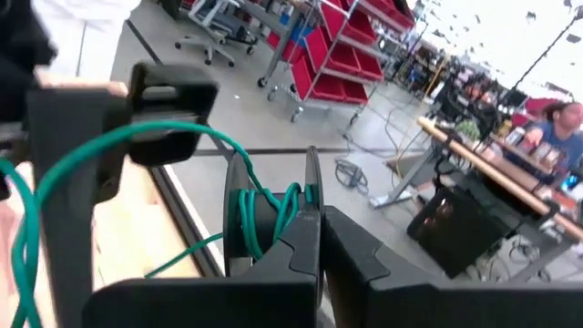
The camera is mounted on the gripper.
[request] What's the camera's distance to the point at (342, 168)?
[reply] That's 8.8ft.
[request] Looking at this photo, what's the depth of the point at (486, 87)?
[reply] About 15.4ft from the camera.
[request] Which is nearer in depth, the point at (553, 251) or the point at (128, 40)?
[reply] The point at (553, 251) is closer.
